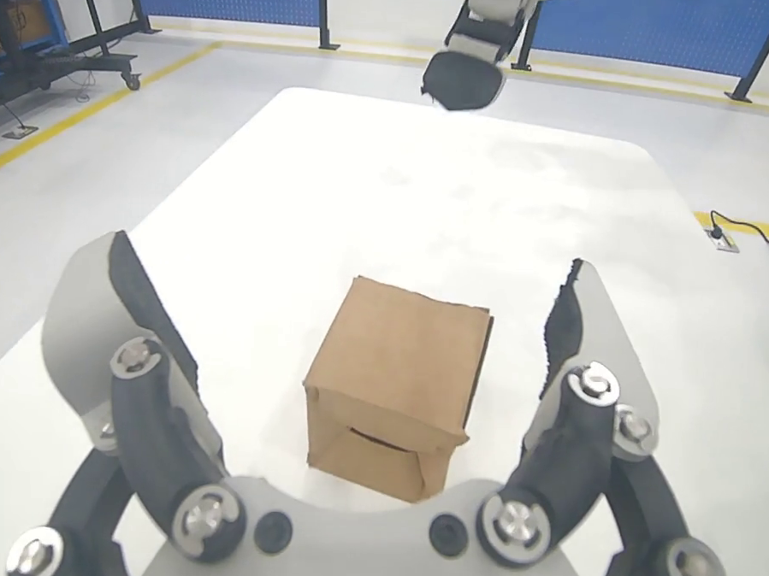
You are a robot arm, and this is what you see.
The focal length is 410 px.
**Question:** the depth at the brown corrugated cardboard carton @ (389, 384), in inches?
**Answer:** about 7.3 in

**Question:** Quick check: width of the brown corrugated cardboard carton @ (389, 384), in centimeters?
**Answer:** about 7.3 cm

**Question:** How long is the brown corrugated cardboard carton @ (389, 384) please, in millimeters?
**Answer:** about 112 mm

